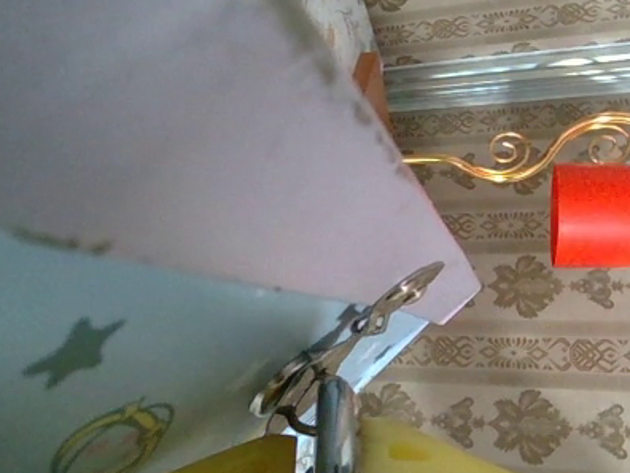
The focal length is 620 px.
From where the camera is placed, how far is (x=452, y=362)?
62.9 cm

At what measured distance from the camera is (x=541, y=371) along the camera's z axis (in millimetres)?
600

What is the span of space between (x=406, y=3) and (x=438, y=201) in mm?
222

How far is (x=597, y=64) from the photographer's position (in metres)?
0.701

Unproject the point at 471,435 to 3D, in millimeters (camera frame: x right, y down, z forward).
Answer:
(150, 191, 594)

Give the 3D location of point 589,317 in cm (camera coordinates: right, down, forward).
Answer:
(27.1, 8.0, 60.8)

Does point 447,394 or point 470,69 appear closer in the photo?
point 447,394

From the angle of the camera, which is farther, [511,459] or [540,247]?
[540,247]

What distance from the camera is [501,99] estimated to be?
744 mm

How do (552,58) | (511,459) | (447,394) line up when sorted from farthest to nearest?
1. (552,58)
2. (447,394)
3. (511,459)

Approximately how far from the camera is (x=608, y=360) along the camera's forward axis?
0.587m

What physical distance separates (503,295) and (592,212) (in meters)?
0.213

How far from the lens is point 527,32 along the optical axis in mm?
693

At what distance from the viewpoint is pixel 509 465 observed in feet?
1.878

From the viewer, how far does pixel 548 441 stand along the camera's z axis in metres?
0.572

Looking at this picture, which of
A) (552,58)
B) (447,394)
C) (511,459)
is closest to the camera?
(511,459)

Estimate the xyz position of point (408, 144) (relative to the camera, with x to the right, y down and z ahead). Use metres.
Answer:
(0.114, -0.113, 0.760)

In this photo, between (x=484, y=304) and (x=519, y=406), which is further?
(x=484, y=304)

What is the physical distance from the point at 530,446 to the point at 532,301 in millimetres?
143

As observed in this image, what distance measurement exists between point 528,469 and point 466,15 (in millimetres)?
471

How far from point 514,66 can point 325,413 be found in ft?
2.376

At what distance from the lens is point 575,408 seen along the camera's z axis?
1.894 ft

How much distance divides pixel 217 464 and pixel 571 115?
72.4 centimetres
